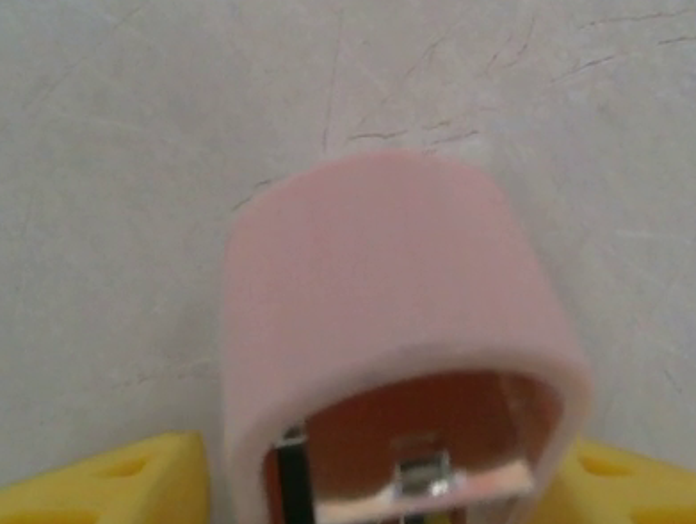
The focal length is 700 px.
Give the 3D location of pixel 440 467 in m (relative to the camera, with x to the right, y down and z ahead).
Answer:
(0.008, 0.017, 0.059)

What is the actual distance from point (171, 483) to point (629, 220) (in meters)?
0.078

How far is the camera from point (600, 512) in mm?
69

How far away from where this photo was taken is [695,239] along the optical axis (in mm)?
112

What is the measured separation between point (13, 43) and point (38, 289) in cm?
3.7

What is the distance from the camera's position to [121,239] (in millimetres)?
102

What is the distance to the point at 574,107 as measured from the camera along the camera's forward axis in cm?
11.2

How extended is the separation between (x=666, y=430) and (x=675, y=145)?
46 millimetres

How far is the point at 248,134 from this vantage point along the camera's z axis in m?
0.106

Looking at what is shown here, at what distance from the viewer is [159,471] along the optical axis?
7.9 centimetres

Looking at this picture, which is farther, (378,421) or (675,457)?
(675,457)

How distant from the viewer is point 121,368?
0.100 m

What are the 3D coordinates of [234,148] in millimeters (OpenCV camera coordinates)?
(-17, -17, 105)

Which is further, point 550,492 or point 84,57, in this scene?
point 84,57

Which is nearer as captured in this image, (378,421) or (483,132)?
(378,421)

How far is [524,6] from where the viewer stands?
11.3 cm

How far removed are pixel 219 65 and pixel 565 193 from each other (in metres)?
0.058

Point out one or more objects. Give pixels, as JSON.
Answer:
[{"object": "pink oblong stapler", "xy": [394, 291]}]
